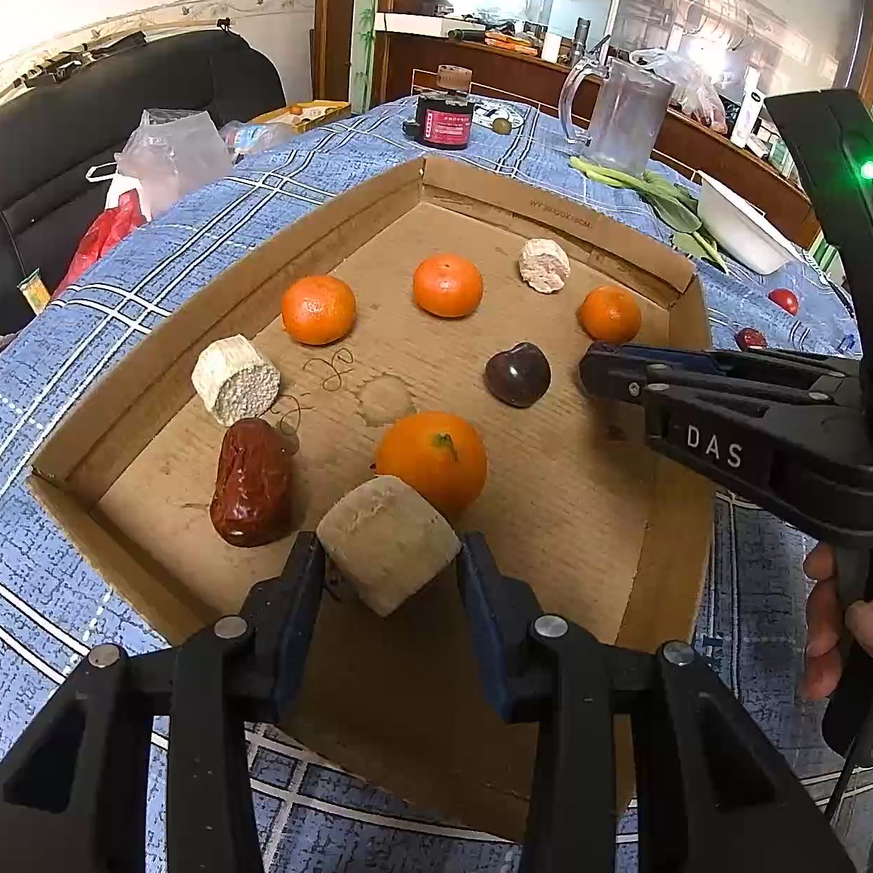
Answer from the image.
1. If the pale cane chunk and the red date traded places, would the pale cane chunk then be on the left or right of the red date in the photo?
Left.
2. Would pulling the dark plum toward the red date mean dragging it to the right in the image?
No.
3. If they were exactly equal in size, which would fill more of the frame: the pale cane chunk or the dark plum?
The pale cane chunk.
